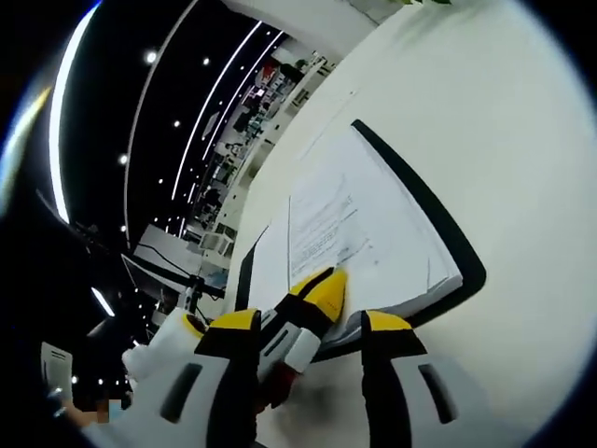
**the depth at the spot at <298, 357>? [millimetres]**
111

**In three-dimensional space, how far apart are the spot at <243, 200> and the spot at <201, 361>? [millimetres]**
2716

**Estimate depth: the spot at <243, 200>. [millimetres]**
2608

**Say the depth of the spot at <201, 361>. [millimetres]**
58

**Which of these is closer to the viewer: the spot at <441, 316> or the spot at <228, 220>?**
spot at <441, 316>

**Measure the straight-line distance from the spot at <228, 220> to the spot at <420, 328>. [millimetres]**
2979

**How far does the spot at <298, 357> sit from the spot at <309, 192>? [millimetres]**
253

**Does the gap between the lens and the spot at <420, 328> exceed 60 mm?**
Yes.

